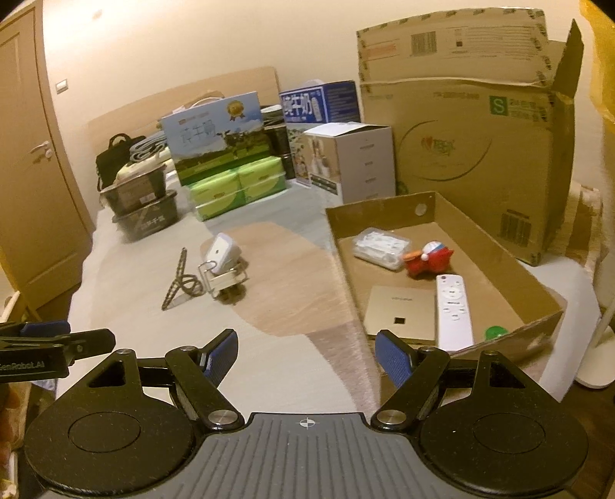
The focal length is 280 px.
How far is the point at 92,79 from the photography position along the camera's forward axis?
1.108 metres

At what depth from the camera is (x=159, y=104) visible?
1391 millimetres

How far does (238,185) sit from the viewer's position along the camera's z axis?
0.713 metres

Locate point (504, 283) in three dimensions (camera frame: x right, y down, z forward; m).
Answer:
(0.260, 0.023, 0.311)

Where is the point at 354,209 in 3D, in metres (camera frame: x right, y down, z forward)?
(0.083, -0.096, 0.482)

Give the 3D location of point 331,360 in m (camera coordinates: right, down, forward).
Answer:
(0.029, 0.104, 0.304)

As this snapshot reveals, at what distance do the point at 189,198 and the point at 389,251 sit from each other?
0.539 meters

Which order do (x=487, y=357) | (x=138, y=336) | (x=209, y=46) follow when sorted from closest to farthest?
(x=487, y=357) < (x=138, y=336) < (x=209, y=46)

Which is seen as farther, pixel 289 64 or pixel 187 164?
pixel 289 64

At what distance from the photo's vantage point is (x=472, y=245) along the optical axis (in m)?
0.379

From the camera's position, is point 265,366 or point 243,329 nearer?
point 265,366

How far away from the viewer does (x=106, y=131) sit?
128.0 centimetres

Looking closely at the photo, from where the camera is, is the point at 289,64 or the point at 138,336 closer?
the point at 138,336

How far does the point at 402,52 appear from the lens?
1.243ft

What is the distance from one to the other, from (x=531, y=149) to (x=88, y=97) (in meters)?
2.058

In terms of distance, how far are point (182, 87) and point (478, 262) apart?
1.849 meters

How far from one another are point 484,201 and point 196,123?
674 mm

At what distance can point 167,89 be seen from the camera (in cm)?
140.6

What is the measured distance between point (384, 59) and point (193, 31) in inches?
66.52

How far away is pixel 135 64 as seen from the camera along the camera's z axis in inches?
48.11

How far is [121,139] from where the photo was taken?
1346 mm

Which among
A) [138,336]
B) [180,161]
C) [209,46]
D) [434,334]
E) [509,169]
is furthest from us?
[209,46]

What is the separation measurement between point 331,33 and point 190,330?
1.575 metres
